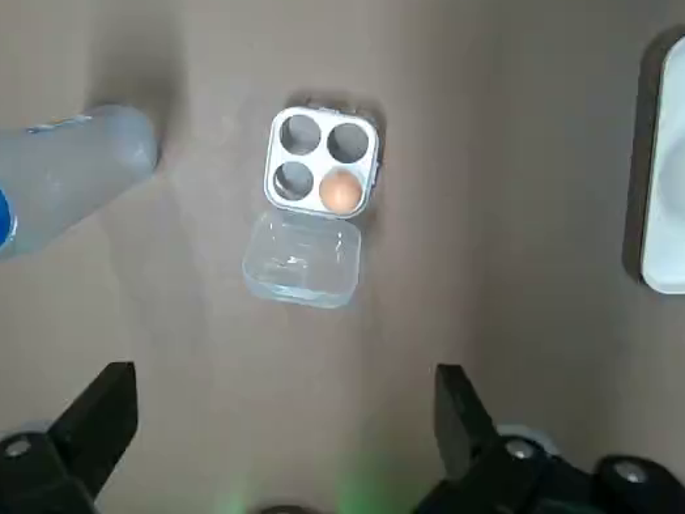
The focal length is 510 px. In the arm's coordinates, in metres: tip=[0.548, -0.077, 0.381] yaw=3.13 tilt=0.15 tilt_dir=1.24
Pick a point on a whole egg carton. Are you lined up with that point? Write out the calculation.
Whole egg carton: pixel (324, 157)
Spot straight below the gripper: (330, 163)
Error right in the image ≈ -0.006 m
Error up in the image ≈ 0.006 m
Image right, in the arm's axes = (cos(yaw), sin(yaw)) = (cos(3.13), sin(3.13)) = (-1.000, 0.012)
Image up, in the arm's axes = (-sin(yaw), cos(yaw)) = (-0.012, -1.000)
Move = error right · image right + error up · image up = -0.006 · (-1.000, 0.012) + 0.006 · (-0.012, -1.000) = (0.006, -0.006) m
Target = tip + move = (0.548, -0.077) + (0.006, -0.006) = (0.554, -0.083) m
Length of the move = √(0.006² + (-0.006)²) = 0.008 m
Lined up (within 0.02 m)? 0.008 < 0.02, so yes
